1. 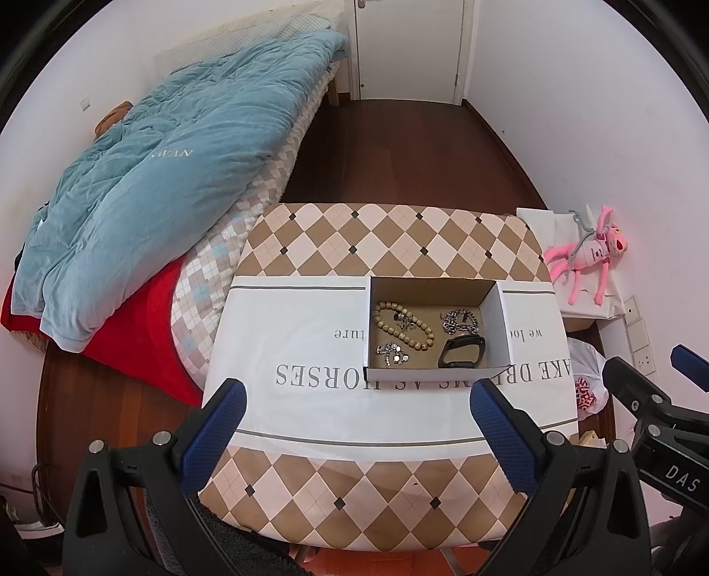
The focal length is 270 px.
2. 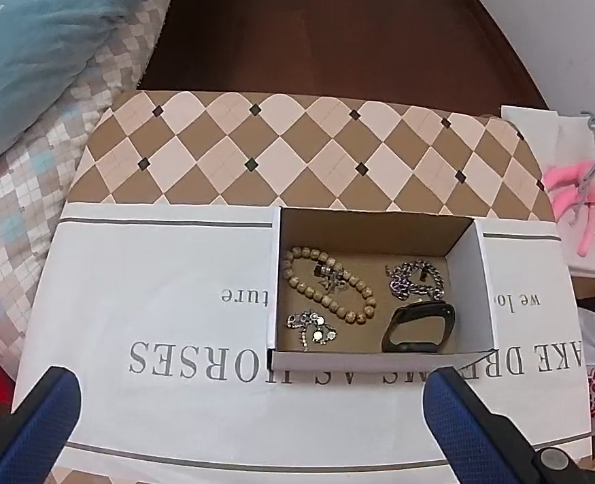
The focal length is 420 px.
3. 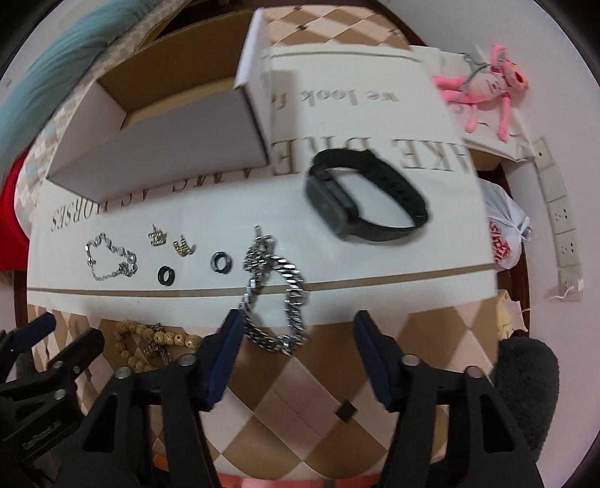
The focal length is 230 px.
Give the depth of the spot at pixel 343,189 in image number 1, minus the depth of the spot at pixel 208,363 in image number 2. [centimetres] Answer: 86.5
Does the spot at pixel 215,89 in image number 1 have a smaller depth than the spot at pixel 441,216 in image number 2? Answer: no
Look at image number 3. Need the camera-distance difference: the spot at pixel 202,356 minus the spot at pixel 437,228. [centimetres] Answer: -5.7
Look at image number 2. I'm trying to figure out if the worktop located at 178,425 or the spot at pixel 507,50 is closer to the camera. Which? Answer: worktop located at 178,425
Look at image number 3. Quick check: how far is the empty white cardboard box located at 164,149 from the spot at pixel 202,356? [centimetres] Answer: 11.7
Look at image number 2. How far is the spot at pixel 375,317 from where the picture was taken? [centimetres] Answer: 37.2
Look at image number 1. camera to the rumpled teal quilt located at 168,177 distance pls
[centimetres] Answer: 35.2
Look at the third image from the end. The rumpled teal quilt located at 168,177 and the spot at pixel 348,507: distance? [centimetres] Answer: 57.4
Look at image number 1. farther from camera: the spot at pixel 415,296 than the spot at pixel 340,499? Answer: yes
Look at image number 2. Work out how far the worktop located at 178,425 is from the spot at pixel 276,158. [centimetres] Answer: 29.1
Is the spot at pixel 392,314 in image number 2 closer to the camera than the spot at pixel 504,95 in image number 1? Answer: yes
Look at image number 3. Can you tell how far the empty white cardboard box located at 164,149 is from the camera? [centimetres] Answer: 11.3
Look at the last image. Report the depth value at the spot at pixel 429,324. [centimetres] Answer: 12.6
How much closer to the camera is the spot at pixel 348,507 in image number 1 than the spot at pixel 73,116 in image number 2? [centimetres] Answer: 19.0
